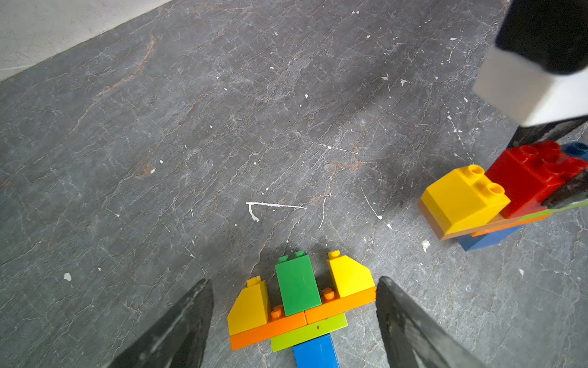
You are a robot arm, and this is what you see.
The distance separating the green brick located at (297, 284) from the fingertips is 8.7 cm.
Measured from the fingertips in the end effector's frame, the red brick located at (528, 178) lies 15.7 cm right, 2.5 cm up and 5.8 cm forward.
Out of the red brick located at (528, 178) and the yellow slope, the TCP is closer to the yellow slope.
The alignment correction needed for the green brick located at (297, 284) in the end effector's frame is 0.4 cm right and 6.7 cm down.
